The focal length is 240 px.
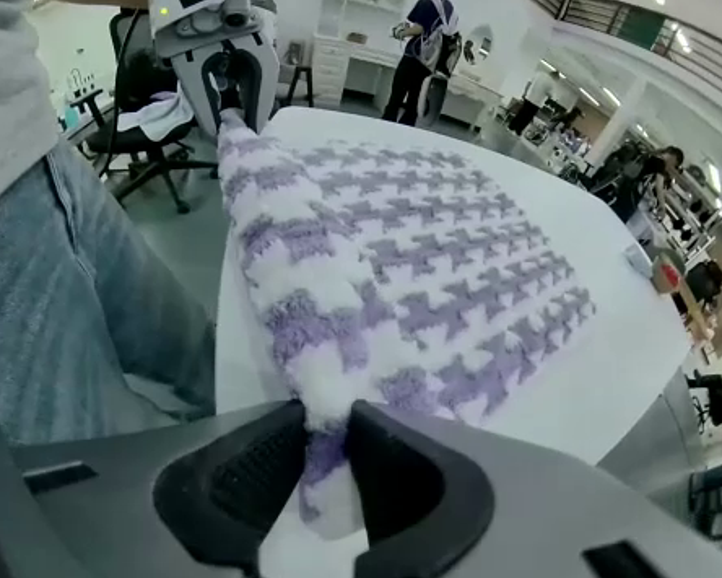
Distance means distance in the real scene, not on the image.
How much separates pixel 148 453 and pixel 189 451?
0.038 ft

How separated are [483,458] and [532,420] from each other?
17.4 cm

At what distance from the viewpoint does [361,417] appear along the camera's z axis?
0.328 ft

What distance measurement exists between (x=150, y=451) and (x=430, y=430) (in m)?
0.09

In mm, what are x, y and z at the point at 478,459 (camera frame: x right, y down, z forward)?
(33, 46, 57)

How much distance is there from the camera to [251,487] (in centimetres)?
6.4

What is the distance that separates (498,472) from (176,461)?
3.19 inches

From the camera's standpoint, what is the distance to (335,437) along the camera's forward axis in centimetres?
10.5

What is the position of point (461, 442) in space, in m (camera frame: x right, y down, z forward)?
(0.033, 0.048, 0.069)

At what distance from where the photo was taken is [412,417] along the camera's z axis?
0.306 ft

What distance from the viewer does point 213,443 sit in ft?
0.19

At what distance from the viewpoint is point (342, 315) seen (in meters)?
0.12

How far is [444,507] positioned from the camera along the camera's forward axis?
0.04 m

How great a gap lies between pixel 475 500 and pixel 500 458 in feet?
0.06

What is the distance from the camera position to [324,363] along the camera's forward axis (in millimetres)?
114

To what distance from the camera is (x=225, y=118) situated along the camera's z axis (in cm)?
18.5

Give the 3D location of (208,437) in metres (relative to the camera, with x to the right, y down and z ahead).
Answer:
(-0.046, 0.046, 0.060)
